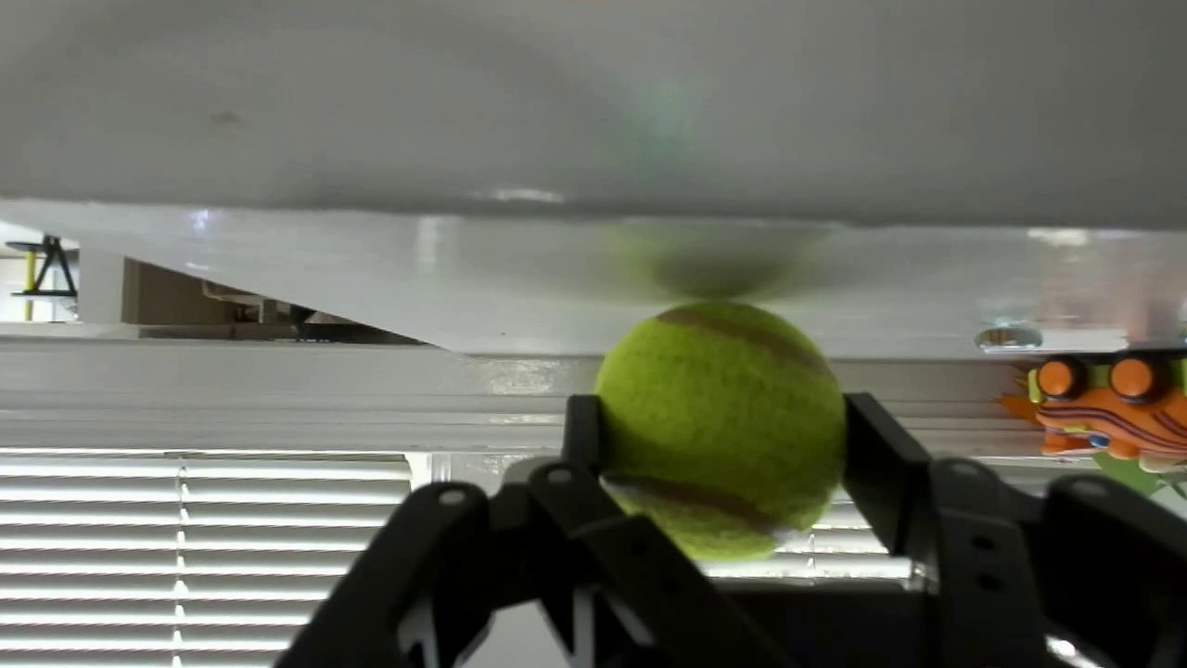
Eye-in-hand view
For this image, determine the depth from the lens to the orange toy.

Roughly 39.7 cm from the viewpoint.

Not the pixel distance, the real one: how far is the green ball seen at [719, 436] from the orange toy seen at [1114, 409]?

Best guess: 38.0 cm.

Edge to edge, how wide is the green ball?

Around 5.1 cm, I'd say.

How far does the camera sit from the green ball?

13.6 cm.

